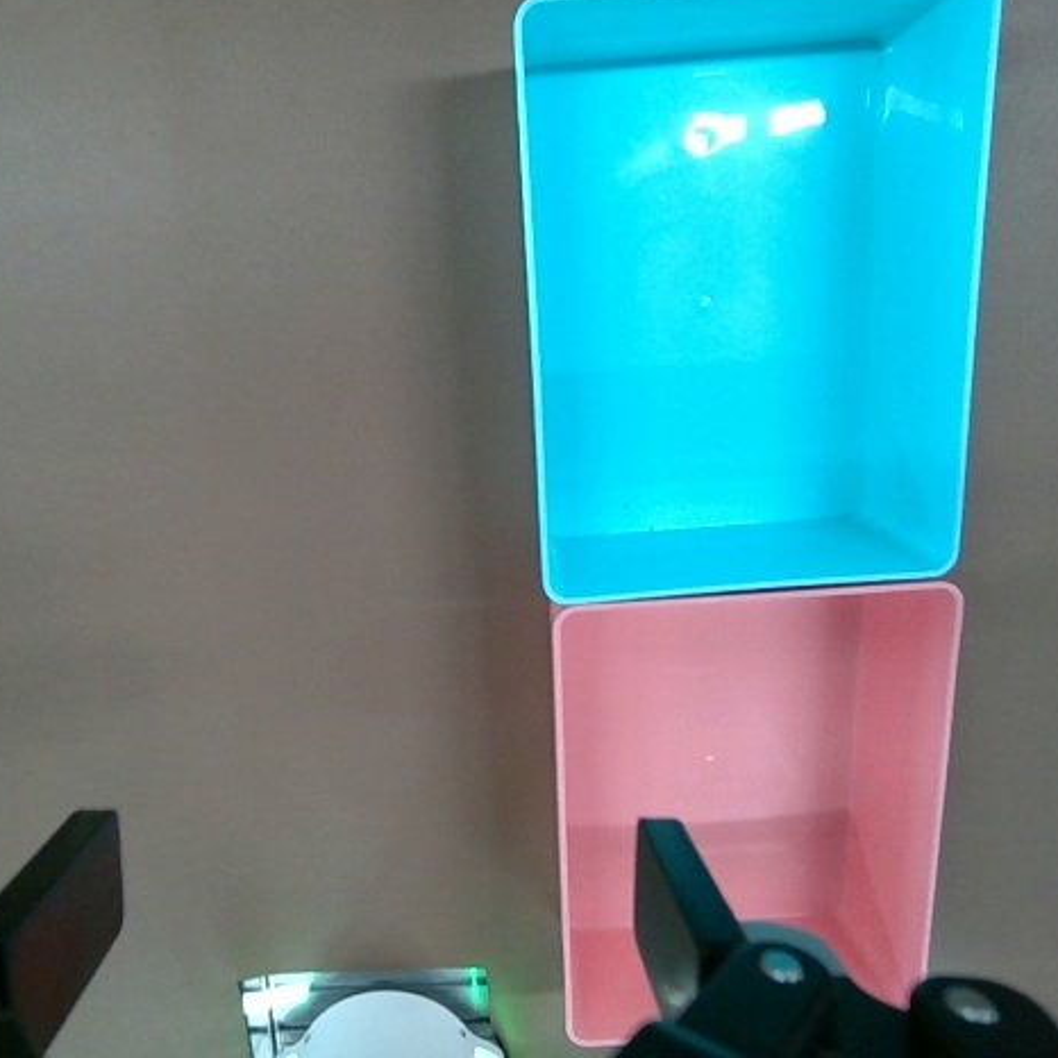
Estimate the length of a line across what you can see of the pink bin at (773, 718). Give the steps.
Actual size ≈ 25.8 cm
Edges: (560, 823), (942, 806)
Size in pixels = sqrt((942 - 560)^2 + (823 - 806)^2) = 382 px
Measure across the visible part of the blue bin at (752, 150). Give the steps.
Actual size ≈ 25.2 cm
Edges: (530, 294), (979, 271)
Size in pixels = sqrt((979 - 530)^2 + (294 - 271)^2) = 450 px
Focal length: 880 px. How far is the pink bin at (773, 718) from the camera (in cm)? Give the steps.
Distance from the camera = focal length * actual size / size in pixels = 880 * 25.8 / 382 = 59.4 cm
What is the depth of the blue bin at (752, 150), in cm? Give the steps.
Distance from the camera = focal length * actual size / size in pixels = 880 * 25.2 / 450 = 49.3 cm
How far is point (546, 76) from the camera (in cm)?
53.3
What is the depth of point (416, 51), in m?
0.530
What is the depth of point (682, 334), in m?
0.574
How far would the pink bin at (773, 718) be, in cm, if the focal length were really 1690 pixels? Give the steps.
Distance from the camera = focal length * actual size / size in pixels = 1690 * 25.8 / 382 = 114.1 cm
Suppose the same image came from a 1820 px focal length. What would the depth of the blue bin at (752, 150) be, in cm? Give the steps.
Distance from the camera = focal length * actual size / size in pixels = 1820 * 25.2 / 450 = 101.9 cm
